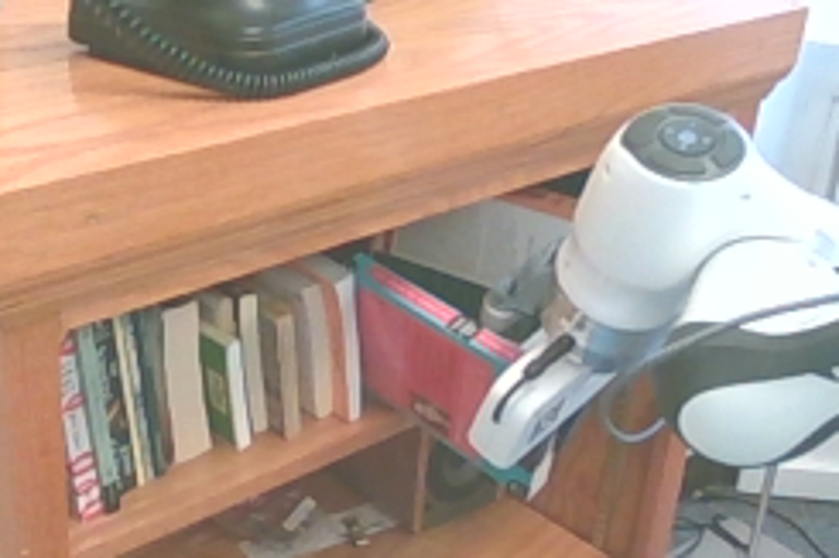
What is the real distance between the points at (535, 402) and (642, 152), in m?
0.18
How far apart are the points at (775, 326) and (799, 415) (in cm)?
4.9
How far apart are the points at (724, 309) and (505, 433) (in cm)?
18.7
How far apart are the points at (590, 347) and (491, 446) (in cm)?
9.6
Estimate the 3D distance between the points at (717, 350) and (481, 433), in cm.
21.2
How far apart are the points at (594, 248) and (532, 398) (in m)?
0.11
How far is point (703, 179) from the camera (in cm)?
77.1
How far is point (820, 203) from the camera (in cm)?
81.1
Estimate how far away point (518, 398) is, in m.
0.89
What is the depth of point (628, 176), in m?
0.79
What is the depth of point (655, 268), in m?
0.82
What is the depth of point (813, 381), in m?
0.72
